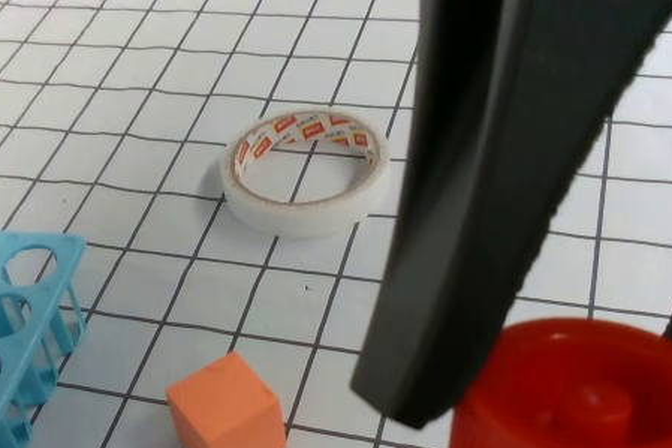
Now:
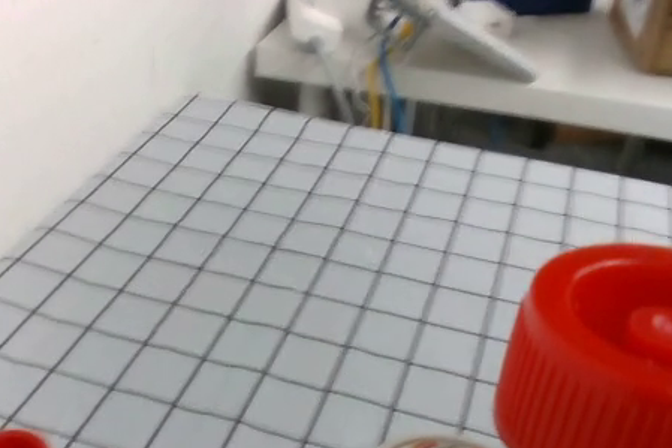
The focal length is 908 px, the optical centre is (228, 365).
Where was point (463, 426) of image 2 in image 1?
[331, 103]
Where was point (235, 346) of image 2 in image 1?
[126, 71]
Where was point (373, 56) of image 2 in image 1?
out of view
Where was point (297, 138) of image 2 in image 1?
out of view
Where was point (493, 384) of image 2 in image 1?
[365, 61]
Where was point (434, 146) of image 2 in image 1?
out of view
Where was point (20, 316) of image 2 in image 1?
out of view
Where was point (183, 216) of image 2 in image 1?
out of view
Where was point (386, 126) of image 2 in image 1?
out of view
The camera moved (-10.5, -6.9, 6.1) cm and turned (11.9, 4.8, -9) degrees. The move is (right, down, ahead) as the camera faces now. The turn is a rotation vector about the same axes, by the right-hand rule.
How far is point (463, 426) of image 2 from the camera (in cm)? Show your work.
In image 1: (331, 103)
Lens distortion: small
With the camera's turn undone = (331, 103) rotated by (-11.9, -4.8, 9) degrees = (276, 311)
Shift in x = 276 − 463 = -187 px
Pixels from centre = 276 − 228 = 48 px
Depth = (focal length × move right − pixels from centre × move ahead) / shift = (908 × (-10.5) − 48 × 6.1) / (-187) = (-9534 − 292.8) / (-187) = -9826.8 / (-187) = 52.5 cm
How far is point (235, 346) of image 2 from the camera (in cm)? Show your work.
In image 1: (126, 71)
Lens distortion: small
With the camera's turn undone = (126, 71) rotated by (-11.9, -4.8, 9) degrees = (86, 249)
Shift in x = 86 − 235 = -149 px
Pixels from centre = 86 − 228 = -142 px
Depth = (focal length × move right − pixels from centre × move ahead) / shift = (908 × (-10.5) − (-142) × 6.1) / (-149) = (-9534 − (-866.2)) / (-149) = -8667.8 / (-149) = 58.2 cm
